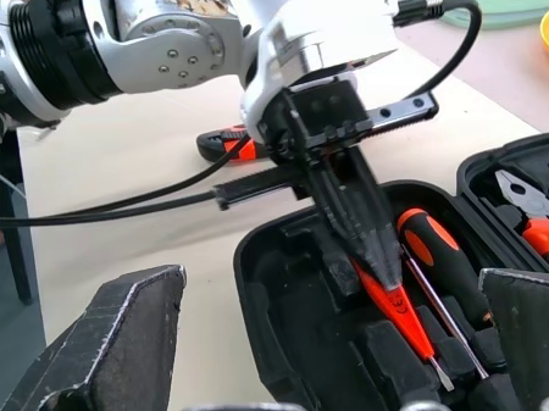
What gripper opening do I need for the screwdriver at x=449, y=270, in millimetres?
about 24 millimetres
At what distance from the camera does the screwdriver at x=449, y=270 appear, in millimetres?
about 263 millimetres
